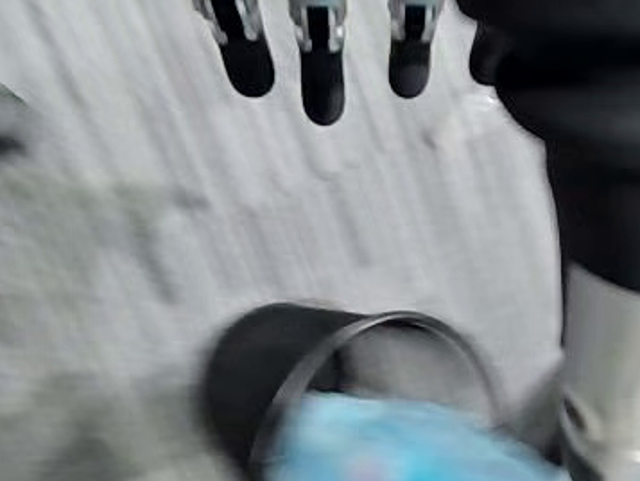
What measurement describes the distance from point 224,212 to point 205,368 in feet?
0.546

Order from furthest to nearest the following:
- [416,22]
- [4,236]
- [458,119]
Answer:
[458,119], [4,236], [416,22]

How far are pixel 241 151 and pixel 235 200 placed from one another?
5.5 centimetres

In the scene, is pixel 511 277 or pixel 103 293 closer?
pixel 103 293

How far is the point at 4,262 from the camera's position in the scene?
0.532 m

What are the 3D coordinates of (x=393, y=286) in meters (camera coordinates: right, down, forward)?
(0.099, 0.059, 0.709)

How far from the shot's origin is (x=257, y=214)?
623 millimetres

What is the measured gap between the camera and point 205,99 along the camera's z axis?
59.9 centimetres

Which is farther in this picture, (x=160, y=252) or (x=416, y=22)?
(x=160, y=252)

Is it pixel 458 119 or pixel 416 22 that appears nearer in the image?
pixel 416 22

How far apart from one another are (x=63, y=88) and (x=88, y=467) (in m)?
0.363

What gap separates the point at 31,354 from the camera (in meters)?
0.539

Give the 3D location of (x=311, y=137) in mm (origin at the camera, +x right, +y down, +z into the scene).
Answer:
(-9, -125, 651)

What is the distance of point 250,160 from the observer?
62.0cm

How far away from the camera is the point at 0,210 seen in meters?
0.530

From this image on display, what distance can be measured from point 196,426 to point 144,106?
1.103ft

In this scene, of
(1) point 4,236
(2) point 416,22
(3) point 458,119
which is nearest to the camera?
(2) point 416,22

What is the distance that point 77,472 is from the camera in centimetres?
55.1

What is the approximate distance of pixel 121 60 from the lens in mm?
565

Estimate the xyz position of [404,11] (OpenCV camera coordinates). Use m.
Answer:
(0.025, -0.066, 0.153)

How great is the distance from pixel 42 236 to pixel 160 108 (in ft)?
0.551

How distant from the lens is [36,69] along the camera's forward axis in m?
0.537

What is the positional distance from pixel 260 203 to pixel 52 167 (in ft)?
0.674
